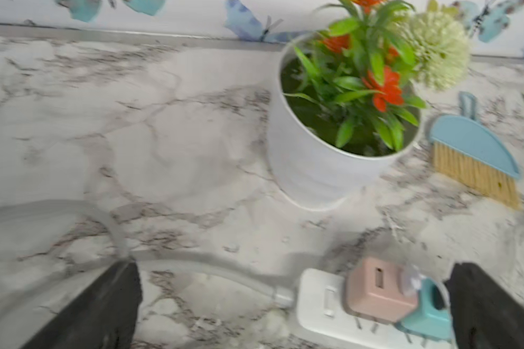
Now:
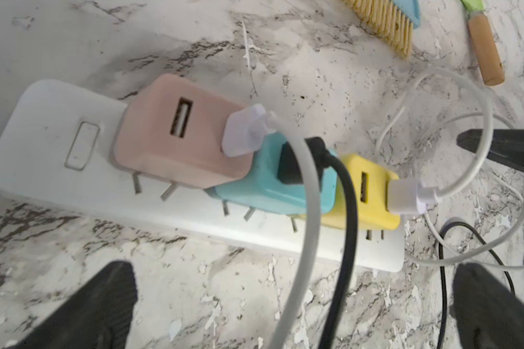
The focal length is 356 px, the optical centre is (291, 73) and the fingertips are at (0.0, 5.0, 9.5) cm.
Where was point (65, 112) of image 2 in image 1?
[319, 285]
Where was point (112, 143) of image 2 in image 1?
[343, 299]
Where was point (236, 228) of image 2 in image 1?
out of view
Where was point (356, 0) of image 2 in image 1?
[459, 174]
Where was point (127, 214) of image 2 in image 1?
[358, 341]
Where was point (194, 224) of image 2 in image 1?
[393, 348]
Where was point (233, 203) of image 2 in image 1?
[412, 333]
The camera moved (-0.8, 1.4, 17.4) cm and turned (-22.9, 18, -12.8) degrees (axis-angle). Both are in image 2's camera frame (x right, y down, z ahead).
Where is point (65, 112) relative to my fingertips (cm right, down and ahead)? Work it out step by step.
Same point in image 1: (319, 285)
Lens distortion: small
Corrected for the turn = (319, 285) rotated by (22.9, -18, 12.8) degrees = (180, 116)
Parallax in x = 180 - 65 = 115 px
Pixels from centre = 180 - 291 = -111 px
Depth = (focal length * move right - pixels from centre * move ahead) / parallax = (356 * (-0.8) - (-111) * 17.4) / 115 = (-284.8 - (-1931.4)) / 115 = 1646.6 / 115 = 14.3 cm
Right of the camera = (x - centre x) * depth / focal length = (65 - 291) * 14.3 / 356 = -9.1 cm
Down from the camera = (y - centre y) * depth / focal length = (112 - 73) * 14.3 / 356 = 1.6 cm
Offset = (right, down, depth) - fingertips = (-9.1, 1.6, 14.3) - (0.0, 5.0, 9.5) = (-9.1, -3.4, 4.8) cm
Would the fingertips close on that exact spot? no
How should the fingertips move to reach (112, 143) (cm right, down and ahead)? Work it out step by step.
Same point in image 1: (343, 299)
Lens distortion: small
Corrected for the turn = (343, 299) rotated by (22.9, -18, 12.8) degrees = (200, 129)
Parallax in x = 200 - 112 = 88 px
Pixels from centre = 200 - 291 = -91 px
Depth = (focal length * move right - pixels from centre * move ahead) / parallax = (356 * (-0.8) - (-91) * 17.4) / 88 = (-284.8 - (-1583.4)) / 88 = 1298.6 / 88 = 14.8 cm
Right of the camera ≈ -7.4 cm
Down from the camera ≈ 2.7 cm
Offset = (right, down, depth) - fingertips = (-7.4, 2.7, 14.8) - (0.0, 5.0, 9.5) = (-7.4, -2.3, 5.3) cm
Would the fingertips close on that exact spot? no
